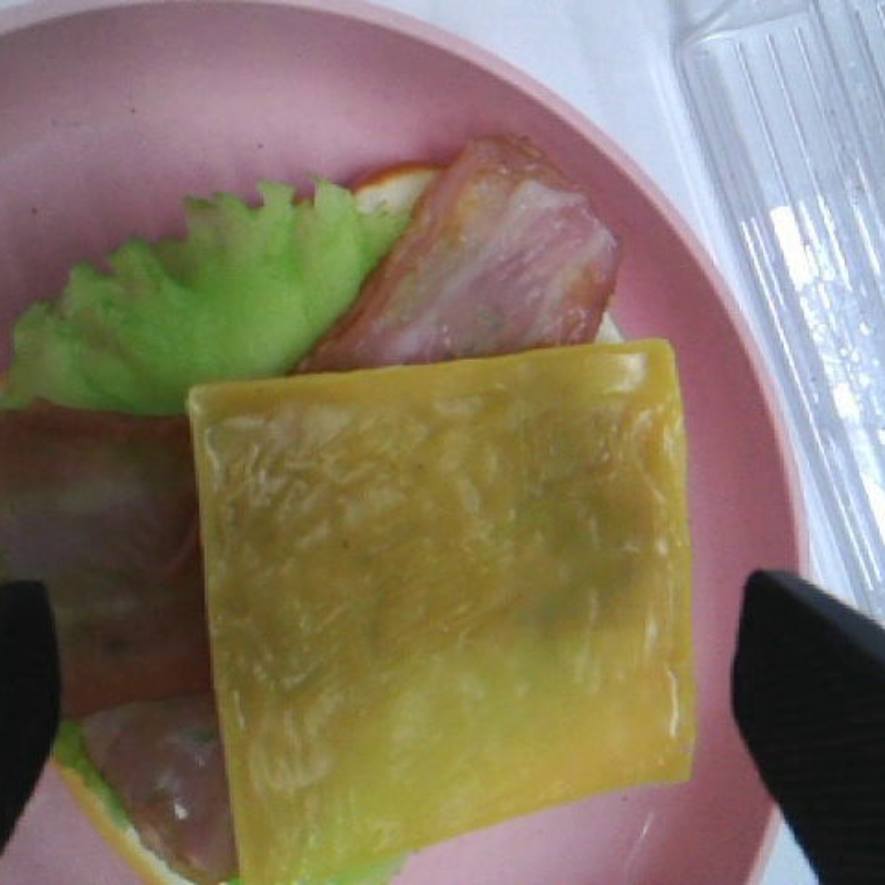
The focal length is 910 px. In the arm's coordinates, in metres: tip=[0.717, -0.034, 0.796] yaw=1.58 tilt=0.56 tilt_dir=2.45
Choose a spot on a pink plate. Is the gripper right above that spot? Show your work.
Pink plate: at (50, 129)
Spot straight below the gripper: (335, 611)
Gap right in the image: about -0.043 m
Gap up in the image: about 0.078 m
Image right, in the arm's axes = (cos(yaw), sin(yaw)) = (cos(1.58), sin(1.58)) = (-0.009, 1.000)
Image up, in the arm's axes = (-sin(yaw), cos(yaw)) = (-1.000, -0.009)
Move = gap right * image right + gap up * image up = -0.043 * (-0.009, 1.000) + 0.078 * (-1.000, -0.009) = (-0.078, -0.044) m
New position = tip + move = (0.717, -0.034) + (-0.078, -0.044) = (0.639, -0.078) m
Length of the move = sqrt((-0.078)^2 + (-0.044)^2) = 0.090 m
Lined up (within 0.02 m)? 0.090 >= 0.02, so no
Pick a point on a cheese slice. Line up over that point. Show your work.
Cheese slice: at (447, 561)
Spot straight below the gripper: (335, 611)
Gap right in the image: about 0.019 m
Gap up in the image: about 0.008 m
Image right, in the arm's axes = (cos(yaw), sin(yaw)) = (cos(1.58), sin(1.58)) = (-0.009, 1.000)
Image up, in the arm's axes = (-sin(yaw), cos(yaw)) = (-1.000, -0.009)
Move = gap right * image right + gap up * image up = 0.019 * (-0.009, 1.000) + 0.008 * (-1.000, -0.009) = (-0.008, 0.019) m
New position = tip + move = (0.717, -0.034) + (-0.008, 0.019) = (0.709, -0.015) m
Length of the move = sqrt((-0.008)^2 + 0.019^2) = 0.021 m
Lined up before moving (within 0.02 m)? 0.021 >= 0.02, so no
